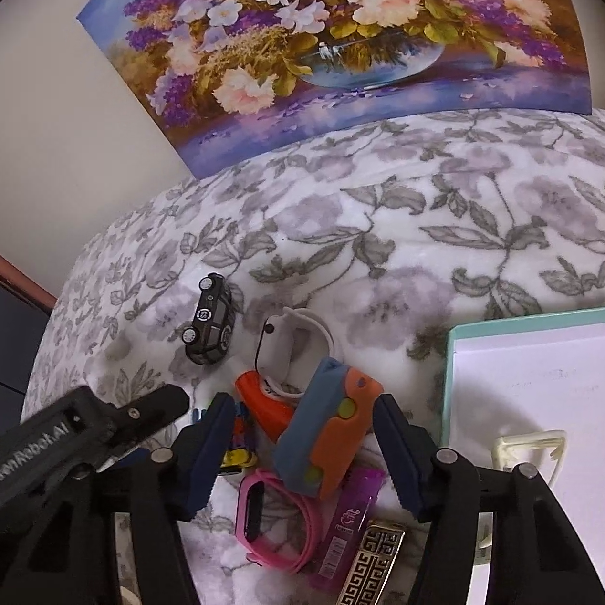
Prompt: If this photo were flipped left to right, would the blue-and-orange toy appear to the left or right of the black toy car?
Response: left

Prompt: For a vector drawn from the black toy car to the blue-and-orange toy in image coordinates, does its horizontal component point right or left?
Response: right

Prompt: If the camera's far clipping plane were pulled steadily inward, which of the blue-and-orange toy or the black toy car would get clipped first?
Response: the black toy car

